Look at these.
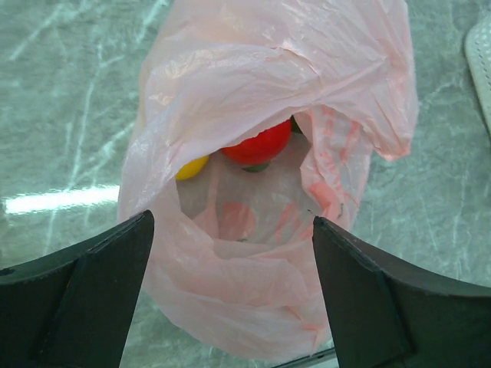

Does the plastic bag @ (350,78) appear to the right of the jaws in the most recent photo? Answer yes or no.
yes
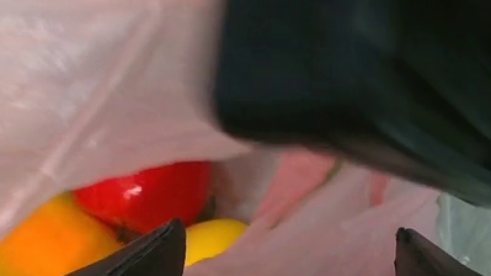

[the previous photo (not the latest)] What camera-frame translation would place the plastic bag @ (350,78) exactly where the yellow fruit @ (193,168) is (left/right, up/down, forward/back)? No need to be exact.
left by 134 mm, down by 65 mm, forward by 79 mm
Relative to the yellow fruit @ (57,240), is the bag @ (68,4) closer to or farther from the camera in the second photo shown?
closer
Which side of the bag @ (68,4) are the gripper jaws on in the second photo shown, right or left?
right
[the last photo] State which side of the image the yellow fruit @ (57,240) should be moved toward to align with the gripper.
right
